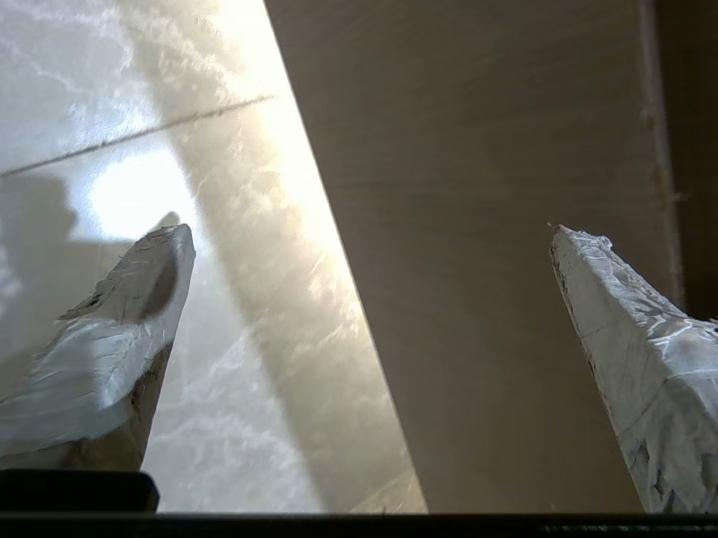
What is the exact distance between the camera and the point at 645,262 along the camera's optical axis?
17.2 cm

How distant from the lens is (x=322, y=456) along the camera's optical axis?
0.609m

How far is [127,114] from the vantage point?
0.451 m

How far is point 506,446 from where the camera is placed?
277 millimetres

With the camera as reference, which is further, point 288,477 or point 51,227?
point 288,477

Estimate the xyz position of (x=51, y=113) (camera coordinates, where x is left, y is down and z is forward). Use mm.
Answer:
(281, -142, 420)

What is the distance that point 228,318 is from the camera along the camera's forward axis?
0.523 meters

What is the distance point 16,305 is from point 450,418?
394 mm

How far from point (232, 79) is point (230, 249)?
17.9cm

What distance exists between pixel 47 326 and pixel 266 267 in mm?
223

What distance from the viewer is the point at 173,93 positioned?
469 millimetres

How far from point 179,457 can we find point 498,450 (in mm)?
374

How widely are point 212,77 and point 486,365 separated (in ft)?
1.306

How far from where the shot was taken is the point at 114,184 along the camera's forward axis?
451 mm

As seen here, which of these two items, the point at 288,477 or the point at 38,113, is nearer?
the point at 38,113

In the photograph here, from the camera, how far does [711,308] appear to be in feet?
0.532

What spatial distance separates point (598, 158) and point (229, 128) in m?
0.412

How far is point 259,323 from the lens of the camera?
21.35 inches

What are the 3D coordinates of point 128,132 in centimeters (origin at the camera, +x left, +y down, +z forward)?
(22.5, -13.3, 45.3)

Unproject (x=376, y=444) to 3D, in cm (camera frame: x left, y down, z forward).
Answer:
(-2.2, 23.9, 65.1)
